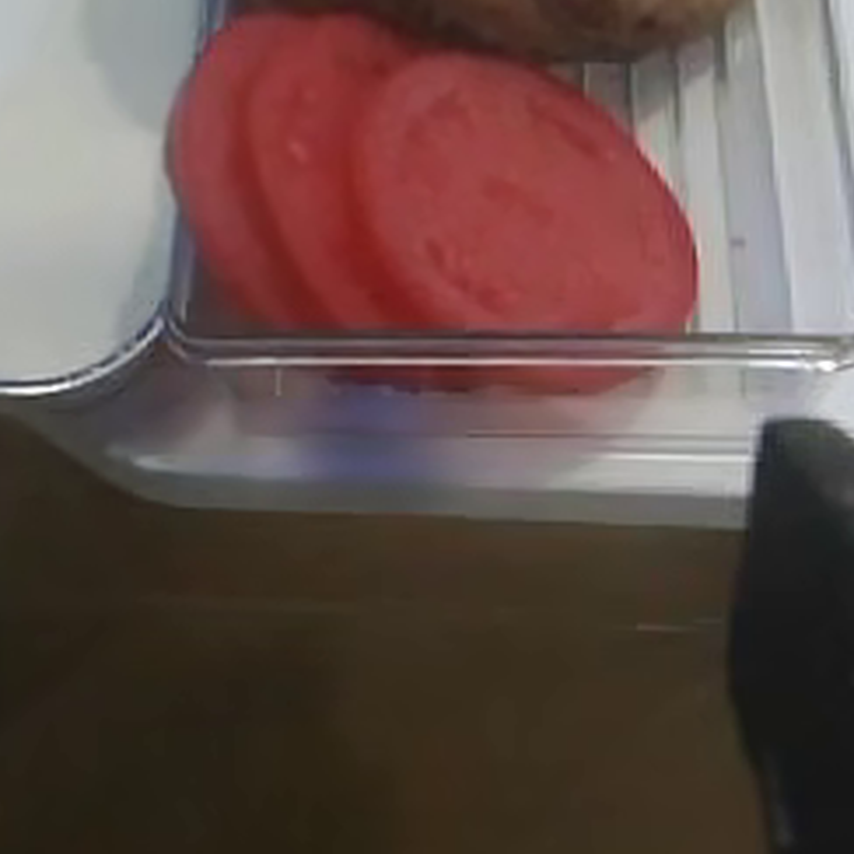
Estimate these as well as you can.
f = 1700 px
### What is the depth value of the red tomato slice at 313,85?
0.351 m

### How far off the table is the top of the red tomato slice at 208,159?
0.059 m

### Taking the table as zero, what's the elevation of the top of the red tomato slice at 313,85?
0.054 m

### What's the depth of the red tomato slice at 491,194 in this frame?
0.353 m

